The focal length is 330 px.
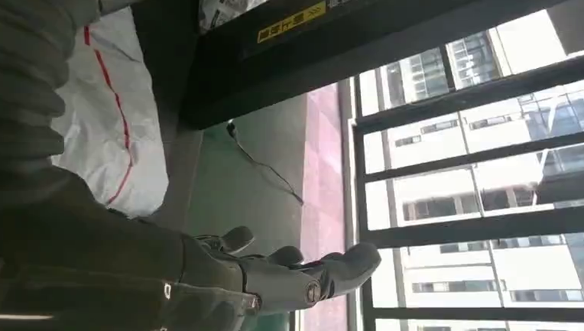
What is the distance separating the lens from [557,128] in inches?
92.24

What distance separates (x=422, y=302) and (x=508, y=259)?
63.3 centimetres

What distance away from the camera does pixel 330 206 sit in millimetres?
2368

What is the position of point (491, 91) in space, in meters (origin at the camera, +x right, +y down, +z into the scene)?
(1.501, -0.559, 2.486)

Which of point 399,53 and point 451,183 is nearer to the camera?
point 399,53

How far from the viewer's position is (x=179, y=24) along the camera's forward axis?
435mm

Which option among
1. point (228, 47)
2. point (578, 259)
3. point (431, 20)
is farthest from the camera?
point (578, 259)

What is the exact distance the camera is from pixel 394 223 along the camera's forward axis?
261.4 centimetres

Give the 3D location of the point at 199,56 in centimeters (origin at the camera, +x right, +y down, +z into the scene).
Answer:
(-12.2, -14.4, 43.9)

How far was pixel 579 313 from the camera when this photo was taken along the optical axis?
1846mm

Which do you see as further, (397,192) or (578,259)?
(397,192)

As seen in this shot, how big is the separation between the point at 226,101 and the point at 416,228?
2.382m

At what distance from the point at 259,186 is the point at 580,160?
8.514 feet

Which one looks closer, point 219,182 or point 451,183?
point 219,182

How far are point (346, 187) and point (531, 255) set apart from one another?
1295 millimetres

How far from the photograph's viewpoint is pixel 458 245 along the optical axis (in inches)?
92.08

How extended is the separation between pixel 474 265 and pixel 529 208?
0.542 metres

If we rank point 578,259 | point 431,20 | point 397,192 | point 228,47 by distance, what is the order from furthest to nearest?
point 397,192, point 578,259, point 228,47, point 431,20

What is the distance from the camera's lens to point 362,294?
7.558ft

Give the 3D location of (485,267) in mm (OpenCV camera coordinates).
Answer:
(1302, 688, 2212)

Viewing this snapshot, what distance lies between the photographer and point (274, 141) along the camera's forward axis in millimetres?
651

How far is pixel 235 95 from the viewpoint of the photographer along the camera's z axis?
36.7cm

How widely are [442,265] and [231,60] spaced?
2.399 m
